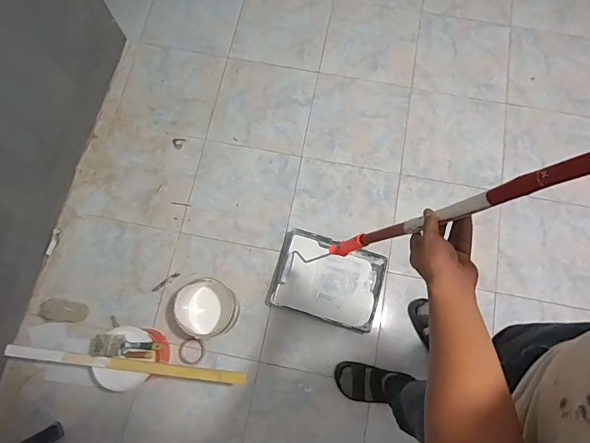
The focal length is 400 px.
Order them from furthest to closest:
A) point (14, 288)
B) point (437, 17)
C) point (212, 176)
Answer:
1. point (437, 17)
2. point (212, 176)
3. point (14, 288)

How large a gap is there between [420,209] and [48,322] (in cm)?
137.6

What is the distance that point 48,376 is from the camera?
1323mm

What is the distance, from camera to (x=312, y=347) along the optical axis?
137.2 centimetres

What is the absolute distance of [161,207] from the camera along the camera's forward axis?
1.502 metres

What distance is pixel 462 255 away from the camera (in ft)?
1.884

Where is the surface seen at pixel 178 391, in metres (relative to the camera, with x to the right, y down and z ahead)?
(-0.383, 0.558, 1.320)

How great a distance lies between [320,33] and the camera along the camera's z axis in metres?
1.719

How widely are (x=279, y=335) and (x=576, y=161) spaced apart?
3.673ft

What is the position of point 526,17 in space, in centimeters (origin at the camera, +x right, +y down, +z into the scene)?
(98.7, -86.7, 171.5)

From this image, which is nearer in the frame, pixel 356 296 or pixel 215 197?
pixel 356 296

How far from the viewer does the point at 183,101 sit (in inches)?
63.92

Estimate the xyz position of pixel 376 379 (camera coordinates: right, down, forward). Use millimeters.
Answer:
(262, 510, 1300)

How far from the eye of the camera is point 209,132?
1.586m

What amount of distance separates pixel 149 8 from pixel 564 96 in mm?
1805

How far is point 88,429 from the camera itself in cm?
128.0

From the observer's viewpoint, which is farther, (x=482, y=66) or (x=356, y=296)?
(x=482, y=66)

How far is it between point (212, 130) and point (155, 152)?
0.239 metres

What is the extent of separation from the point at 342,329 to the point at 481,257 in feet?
1.885

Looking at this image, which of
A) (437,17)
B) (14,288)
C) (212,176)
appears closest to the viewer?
(14,288)

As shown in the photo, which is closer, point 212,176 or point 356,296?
point 356,296

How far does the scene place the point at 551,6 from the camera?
1.725 meters

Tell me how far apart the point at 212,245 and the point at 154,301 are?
0.278 m
